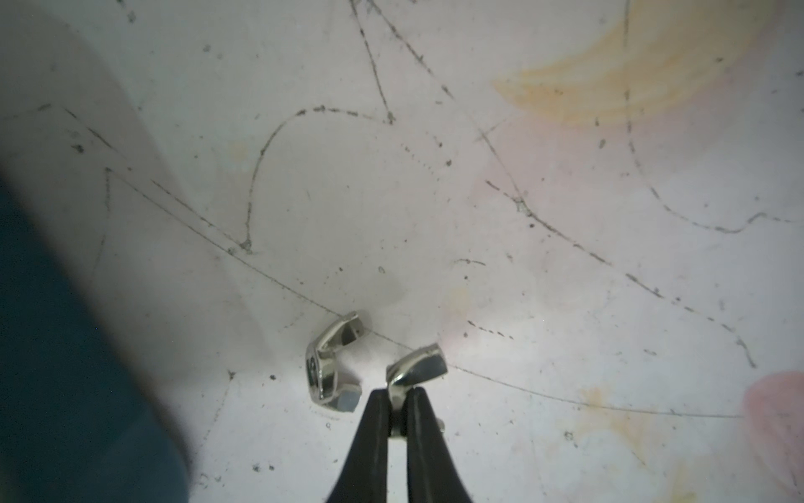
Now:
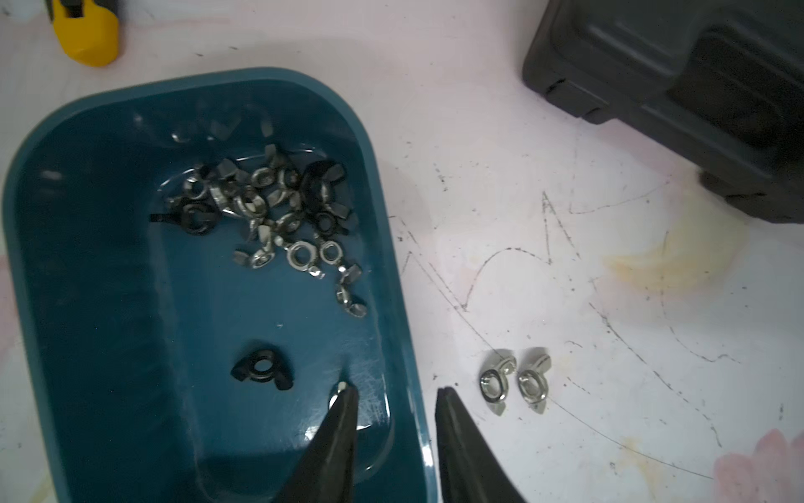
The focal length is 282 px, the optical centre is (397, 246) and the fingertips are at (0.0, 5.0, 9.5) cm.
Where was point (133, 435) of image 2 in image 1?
out of view
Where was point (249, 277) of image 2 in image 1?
out of view
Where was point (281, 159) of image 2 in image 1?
out of view
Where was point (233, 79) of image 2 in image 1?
out of view
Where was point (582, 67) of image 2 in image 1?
out of view
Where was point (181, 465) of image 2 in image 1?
out of view
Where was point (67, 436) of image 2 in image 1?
out of view
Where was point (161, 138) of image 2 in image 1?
out of view
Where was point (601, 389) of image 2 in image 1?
[533, 326]
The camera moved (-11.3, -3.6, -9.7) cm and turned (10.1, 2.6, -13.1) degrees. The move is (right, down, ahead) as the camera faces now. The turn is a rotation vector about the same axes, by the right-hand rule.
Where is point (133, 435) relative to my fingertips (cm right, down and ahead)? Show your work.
In image 1: out of view, so can't triangulate
Estimated depth ≈ 16.0 cm
Right of the camera ≈ -15.0 cm
Down from the camera ≈ 10.1 cm
Offset = (right, down, depth) - fingertips = (-15.0, 10.1, 16.0) - (0.0, 5.0, 9.5) = (-15.0, 5.1, 6.5) cm
Between the fingers? no
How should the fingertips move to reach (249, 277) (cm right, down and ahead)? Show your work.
In image 1: out of view, so can't triangulate
Estimated depth ≈ 19.0 cm
Right of the camera = (x - centre x) * depth / focal length = (249 - 397) * 19.0 / 282 = -10.0 cm
Down from the camera = (y - centre y) * depth / focal length = (277 - 246) * 19.0 / 282 = 2.1 cm
Offset = (right, down, depth) - fingertips = (-10.0, 2.1, 19.0) - (0.0, 5.0, 9.5) = (-10.0, -2.9, 9.5) cm
Between the fingers? no
